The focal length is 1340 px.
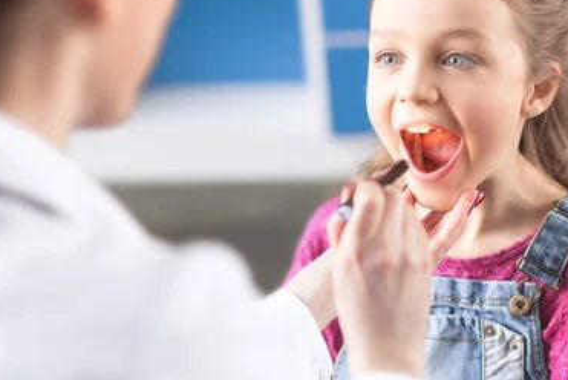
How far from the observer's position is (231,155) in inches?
140

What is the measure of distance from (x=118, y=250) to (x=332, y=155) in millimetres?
2809

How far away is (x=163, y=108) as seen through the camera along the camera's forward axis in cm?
378

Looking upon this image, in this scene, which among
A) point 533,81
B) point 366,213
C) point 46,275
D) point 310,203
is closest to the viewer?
point 46,275

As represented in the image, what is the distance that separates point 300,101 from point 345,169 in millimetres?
315

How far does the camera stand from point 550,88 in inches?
53.5

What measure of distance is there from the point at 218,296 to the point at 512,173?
0.70 m

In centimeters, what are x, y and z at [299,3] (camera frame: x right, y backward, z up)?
(4, -376, 52)

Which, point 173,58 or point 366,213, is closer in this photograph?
point 366,213

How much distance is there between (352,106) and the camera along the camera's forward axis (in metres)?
3.47

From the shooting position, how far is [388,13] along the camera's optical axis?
1303 mm

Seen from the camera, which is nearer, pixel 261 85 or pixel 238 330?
pixel 238 330

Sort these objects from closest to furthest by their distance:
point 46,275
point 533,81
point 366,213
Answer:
1. point 46,275
2. point 366,213
3. point 533,81

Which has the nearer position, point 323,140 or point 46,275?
point 46,275

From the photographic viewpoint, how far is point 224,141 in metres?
3.55

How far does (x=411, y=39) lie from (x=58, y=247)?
0.67 metres

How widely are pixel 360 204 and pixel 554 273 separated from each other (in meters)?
0.38

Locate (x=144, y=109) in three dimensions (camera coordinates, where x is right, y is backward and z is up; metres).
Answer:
(-0.39, -3.79, 0.23)

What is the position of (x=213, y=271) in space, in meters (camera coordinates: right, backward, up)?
(-0.04, -0.71, -0.04)

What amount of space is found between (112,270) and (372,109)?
2.16 ft

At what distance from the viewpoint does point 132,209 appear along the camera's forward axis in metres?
3.43

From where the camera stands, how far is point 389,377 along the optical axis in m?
0.88

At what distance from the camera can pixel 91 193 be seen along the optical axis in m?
0.74
